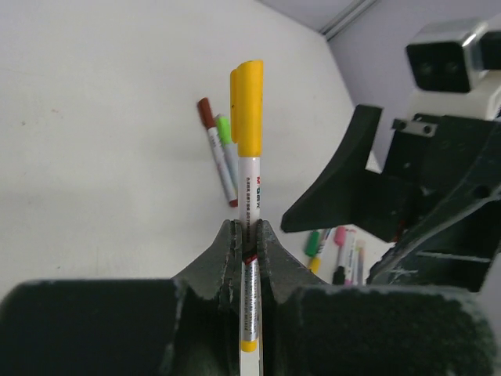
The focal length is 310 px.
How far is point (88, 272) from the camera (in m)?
0.236
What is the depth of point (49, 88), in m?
0.268
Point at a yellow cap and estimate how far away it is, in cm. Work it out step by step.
Location: (246, 81)
Edge pixels: (246, 62), (246, 156)
Size in the image = 156 - 62 = 94 px
True size ~ 4.0 cm
Distance = focal length * true size / size in the image = 310 * 4.0 / 94 = 13.2 cm
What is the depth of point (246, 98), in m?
0.134
